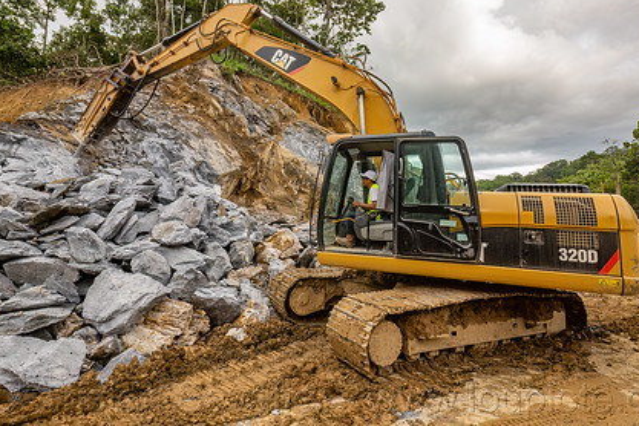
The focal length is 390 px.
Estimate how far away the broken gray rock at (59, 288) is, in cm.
383.0
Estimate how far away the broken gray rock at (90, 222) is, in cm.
494.9
